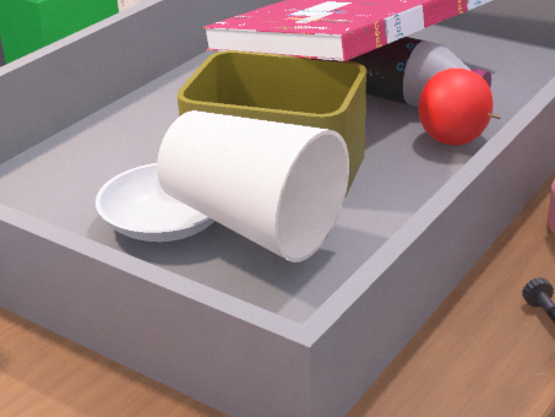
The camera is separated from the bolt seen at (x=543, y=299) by 0.60 meters.
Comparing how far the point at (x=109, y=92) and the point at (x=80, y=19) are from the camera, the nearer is the point at (x=109, y=92).
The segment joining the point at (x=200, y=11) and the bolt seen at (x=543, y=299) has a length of 0.50 meters.
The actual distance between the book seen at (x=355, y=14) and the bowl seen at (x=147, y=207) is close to 0.24 meters.
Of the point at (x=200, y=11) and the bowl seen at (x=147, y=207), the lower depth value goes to the bowl seen at (x=147, y=207).
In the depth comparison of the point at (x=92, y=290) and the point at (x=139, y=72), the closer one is the point at (x=92, y=290).
